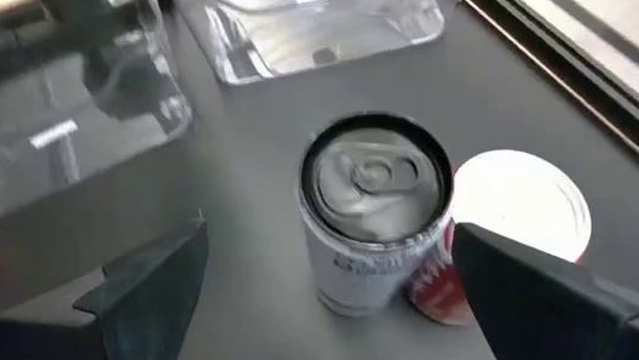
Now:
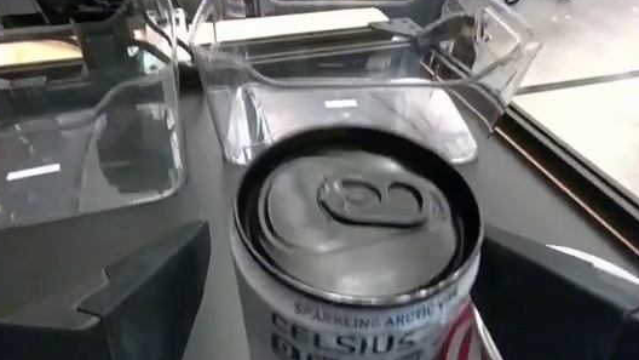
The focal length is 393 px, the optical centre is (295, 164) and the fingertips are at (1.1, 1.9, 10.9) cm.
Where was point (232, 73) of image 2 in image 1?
out of view
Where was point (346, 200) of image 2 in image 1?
[370, 179]
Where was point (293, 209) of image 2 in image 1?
[338, 190]
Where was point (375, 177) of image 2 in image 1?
[385, 155]
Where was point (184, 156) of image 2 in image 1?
[182, 87]
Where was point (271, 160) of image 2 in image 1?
[315, 150]
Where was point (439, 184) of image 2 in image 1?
[425, 151]
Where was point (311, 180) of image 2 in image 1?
[345, 166]
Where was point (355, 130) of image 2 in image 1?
[366, 116]
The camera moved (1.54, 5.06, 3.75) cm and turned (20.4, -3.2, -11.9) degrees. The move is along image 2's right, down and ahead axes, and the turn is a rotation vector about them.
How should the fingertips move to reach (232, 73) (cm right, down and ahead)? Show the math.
In image 1: out of view, so can't triangulate
Depth ~ 29.7 cm
Right of the camera = (x - centre x) * depth / focal length = (232 - 295) * 29.7 / 393 = -4.8 cm
Down from the camera = (y - centre y) * depth / focal length = (73 - 164) * 29.7 / 393 = -6.9 cm
Offset = (right, down, depth) - fingertips = (-4.8, -6.9, 29.7) - (1.1, 1.9, 10.9) = (-5.9, -8.8, 18.8) cm
Would closing now pinch that exact spot? no
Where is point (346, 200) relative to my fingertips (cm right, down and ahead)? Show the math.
In image 1: (370, 179)
Lens distortion: small
Corrected for the turn = (370, 179) rotated by (-20.4, 3.2, 11.9) degrees = (380, 348)
Disparity in y = 348 - 200 = 148 px
Pixels from centre = 348 - 164 = 184 px
Depth = (focal length * move down - pixels from centre * move ahead) / disparity = (393 * 5.06 - 184 * 3.75) / 148 = (1988.58 - 690) / 148 = 1298.58 / 148 = 8.8 cm
Right of the camera = (x - centre x) * depth / focal length = (346 - 295) * 8.8 / 393 = 1.1 cm
Down from the camera = (y - centre y) * depth / focal length = (200 - 164) * 8.8 / 393 = 0.8 cm
Offset = (right, down, depth) - fingertips = (1.1, 0.8, 8.8) - (1.1, 1.9, 10.9) = (0.0, -1.1, -2.1) cm
Would closing now pinch that exact spot? maybe
